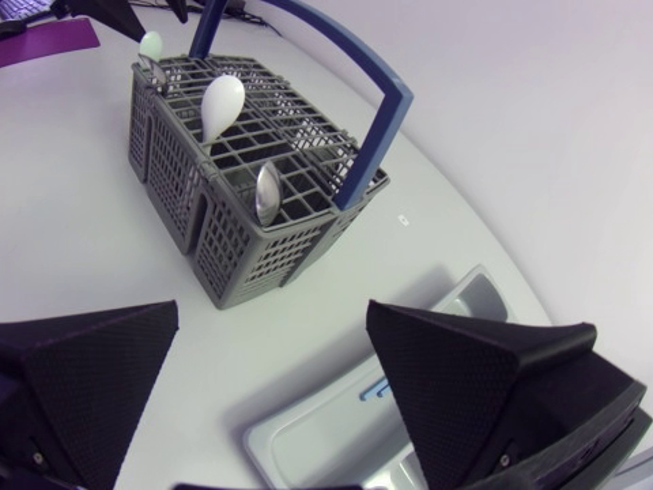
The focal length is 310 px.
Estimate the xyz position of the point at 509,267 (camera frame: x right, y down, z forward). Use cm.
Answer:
(38.6, 5.0, 56.7)

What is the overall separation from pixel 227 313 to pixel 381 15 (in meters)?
0.737

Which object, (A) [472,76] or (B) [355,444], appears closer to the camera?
(B) [355,444]

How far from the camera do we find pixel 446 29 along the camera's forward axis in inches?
20.38

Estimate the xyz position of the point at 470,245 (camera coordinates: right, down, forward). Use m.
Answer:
(0.264, 0.004, 0.524)

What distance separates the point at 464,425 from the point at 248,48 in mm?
795

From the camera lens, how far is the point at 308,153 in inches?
8.72

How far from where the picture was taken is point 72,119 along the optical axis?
0.274 metres

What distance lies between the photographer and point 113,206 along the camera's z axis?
0.247 meters

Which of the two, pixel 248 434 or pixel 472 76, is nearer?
pixel 248 434

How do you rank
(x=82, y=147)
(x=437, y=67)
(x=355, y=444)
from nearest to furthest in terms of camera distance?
(x=355, y=444)
(x=82, y=147)
(x=437, y=67)

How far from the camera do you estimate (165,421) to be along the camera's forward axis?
17.5 cm

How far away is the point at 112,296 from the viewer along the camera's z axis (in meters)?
0.205

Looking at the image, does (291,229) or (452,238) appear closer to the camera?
(291,229)

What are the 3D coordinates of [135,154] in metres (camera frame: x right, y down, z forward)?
(-0.192, -0.092, 0.261)

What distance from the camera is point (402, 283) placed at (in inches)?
14.83

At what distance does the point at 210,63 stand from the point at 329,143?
14.7 cm

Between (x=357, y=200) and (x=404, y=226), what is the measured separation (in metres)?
0.259

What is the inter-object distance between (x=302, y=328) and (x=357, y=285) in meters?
0.090

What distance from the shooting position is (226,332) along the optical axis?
24.0 cm

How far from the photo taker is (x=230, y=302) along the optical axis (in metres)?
0.239

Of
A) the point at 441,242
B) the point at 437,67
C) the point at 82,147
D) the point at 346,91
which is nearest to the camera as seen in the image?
the point at 82,147

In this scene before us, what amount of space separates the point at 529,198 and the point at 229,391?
63.9cm
